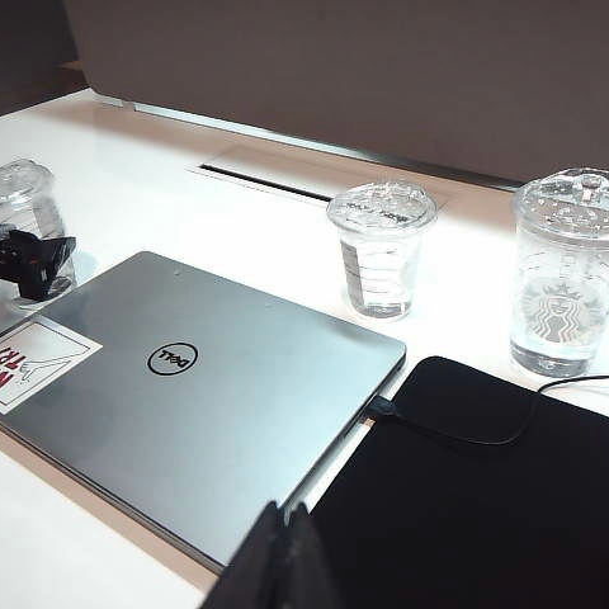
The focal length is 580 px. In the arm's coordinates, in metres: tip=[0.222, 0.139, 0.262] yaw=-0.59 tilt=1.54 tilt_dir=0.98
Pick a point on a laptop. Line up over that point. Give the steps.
Laptop: at (188, 392)
Where the gripper would land: below the image
Error right in the image: about -0.120 m
Error up in the image: about 0.272 m
Image right, in the arm's axes = (cos(yaw), sin(yaw)) = (cos(-0.59), sin(-0.59)) = (0.831, -0.556)
Image up, in the arm's axes = (-sin(yaw), cos(yaw)) = (0.556, 0.831)
Move = error right * image right + error up * image up = -0.120 * (0.831, -0.556) + 0.272 * (0.556, 0.831) = (0.052, 0.293) m
New position = tip + move = (0.222, 0.139) + (0.052, 0.293) = (0.274, 0.432) m
Length of the move = sqrt(0.052^2 + 0.293^2) = 0.298 m
Lined up to begin with (within 0.02 m)? 0.298 >= 0.02, so no
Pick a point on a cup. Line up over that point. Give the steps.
Cup: at (582, 218)
Where the gripper would land: below the image
Error right in the image: about 0.163 m
Error up in the image: about 0.303 m
Image right, in the arm's axes = (cos(yaw), sin(yaw)) = (cos(-0.59), sin(-0.59)) = (0.831, -0.556)
Image up, in the arm's axes = (-sin(yaw), cos(yaw)) = (0.556, 0.831)
Move = error right * image right + error up * image up = 0.163 * (0.831, -0.556) + 0.303 * (0.556, 0.831) = (0.304, 0.161) m
New position = tip + move = (0.222, 0.139) + (0.304, 0.161) = (0.526, 0.300) m
Length of the move = sqrt(0.304^2 + 0.161^2) = 0.344 m
Lined up to begin with (within 0.02 m)? 0.344 >= 0.02, so no
